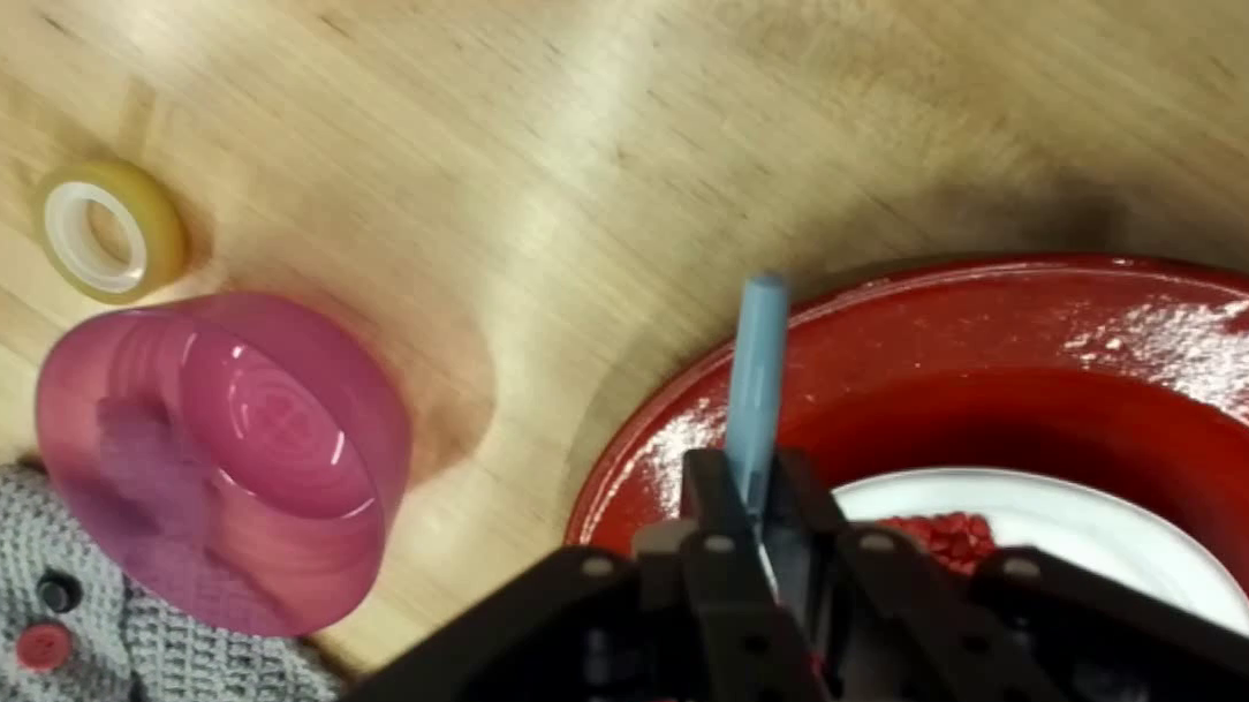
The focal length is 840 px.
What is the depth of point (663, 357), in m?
0.25
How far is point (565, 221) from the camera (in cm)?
23.7
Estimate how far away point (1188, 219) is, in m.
0.20
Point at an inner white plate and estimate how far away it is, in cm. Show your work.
Location: (1105, 548)
Edge pixels: (878, 476), (1237, 583)
Size in the image = sqrt((1237 - 878)^2 + (583 - 476)^2) = 375 px
True size ≈ 9.3 cm
Depth = focal length * true size / size in the image = 840 * 9.3 / 375 = 20.8 cm
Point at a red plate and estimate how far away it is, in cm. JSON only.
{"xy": [1014, 330], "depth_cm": 20.2}
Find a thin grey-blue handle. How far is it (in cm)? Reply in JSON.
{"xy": [757, 369], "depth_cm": 15.1}
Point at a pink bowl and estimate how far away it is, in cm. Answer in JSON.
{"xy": [356, 382], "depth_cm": 25.9}
